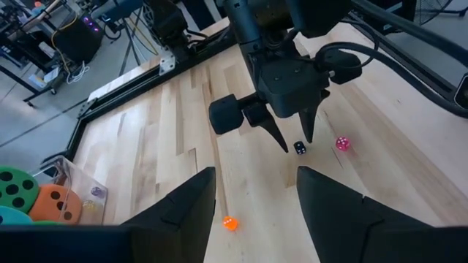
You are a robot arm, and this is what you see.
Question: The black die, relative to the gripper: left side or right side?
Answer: Right

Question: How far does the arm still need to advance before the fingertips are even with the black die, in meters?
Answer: 0.212 metres

